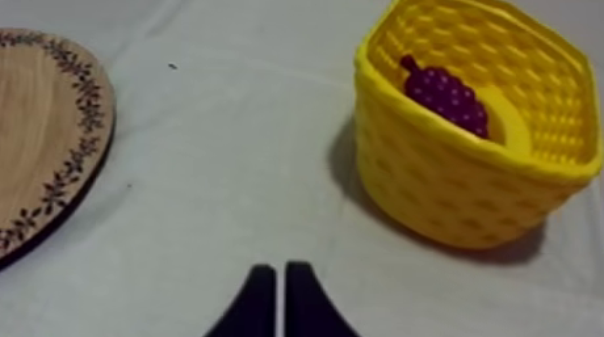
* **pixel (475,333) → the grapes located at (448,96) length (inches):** 7
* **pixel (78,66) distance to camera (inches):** 16
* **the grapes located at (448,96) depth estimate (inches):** 15
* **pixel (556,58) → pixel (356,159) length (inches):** 8
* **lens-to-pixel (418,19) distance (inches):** 17
